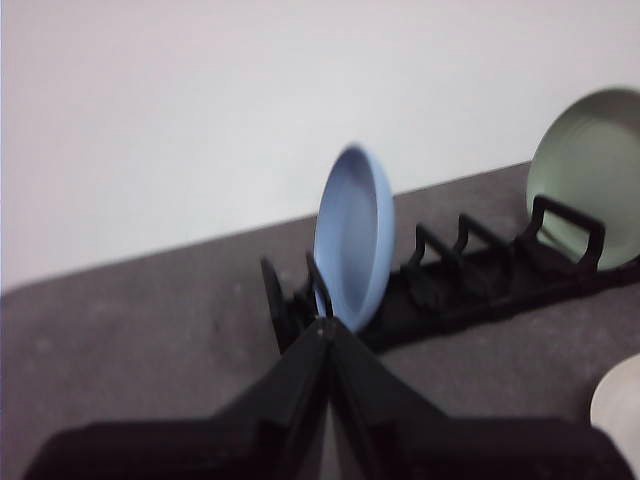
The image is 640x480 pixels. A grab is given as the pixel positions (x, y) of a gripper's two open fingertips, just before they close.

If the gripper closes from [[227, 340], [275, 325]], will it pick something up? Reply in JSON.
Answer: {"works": false, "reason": "finger_hits_object"}

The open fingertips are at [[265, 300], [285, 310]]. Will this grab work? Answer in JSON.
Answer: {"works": false, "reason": "finger_hits_object"}

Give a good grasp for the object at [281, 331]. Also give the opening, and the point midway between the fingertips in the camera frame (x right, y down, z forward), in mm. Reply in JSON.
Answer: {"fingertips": [[260, 309], [290, 301]], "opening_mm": 32, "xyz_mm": [-54, 67, 470]}

